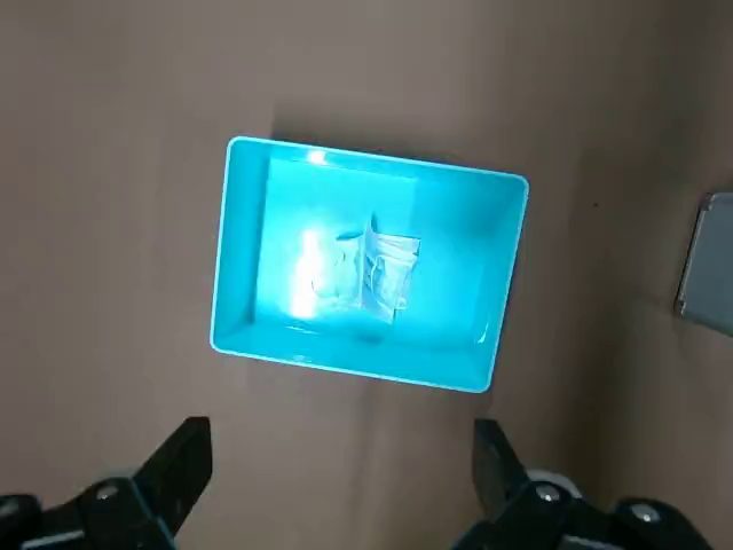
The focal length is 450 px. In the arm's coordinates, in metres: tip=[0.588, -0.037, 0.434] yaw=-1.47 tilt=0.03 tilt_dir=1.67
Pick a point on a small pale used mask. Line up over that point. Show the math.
Small pale used mask: pixel (371, 269)
Going straight down, the gripper lands at: (379, 278)
Error right in the image ≈ -0.010 m
Error up in the image ≈ 0.012 m
Image right, in the arm's axes = (cos(yaw), sin(yaw)) = (cos(-1.47), sin(-1.47)) = (0.101, -0.995)
Image up, in the arm's axes = (-sin(yaw), cos(yaw)) = (0.995, 0.101)
Move = error right × image right + error up × image up = -0.010 × (0.101, -0.995) + 0.012 × (0.995, 0.101) = (0.011, 0.011) m
Target = tip + move = (0.588, -0.037) + (0.011, 0.011) = (0.599, -0.026) m
Length of the move = √(0.011² + 0.011²) = 0.016 m
Lined up to begin with (within 0.02 m)? 0.016 < 0.02, so yes
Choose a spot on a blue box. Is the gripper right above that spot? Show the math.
Blue box: pixel (356, 361)
Going straight down, the gripper lands at: (379, 278)
Error right in the image ≈ -0.024 m
Error up in the image ≈ -0.091 m
Image right, in the arm's axes = (cos(yaw), sin(yaw)) = (cos(-1.47), sin(-1.47)) = (0.101, -0.995)
Image up, in the arm's axes = (-sin(yaw), cos(yaw)) = (0.995, 0.101)
Move = error right × image right + error up × image up = -0.024 × (0.101, -0.995) + (-0.091) × (0.995, 0.101) = (-0.093, 0.015) m
Target = tip + move = (0.588, -0.037) + (-0.093, 0.015) = (0.495, -0.022) m
Length of the move = √((-0.093)² + 0.015²) = 0.094 m
Lined up (within 0.02 m)? 0.094 ≥ 0.02, so no
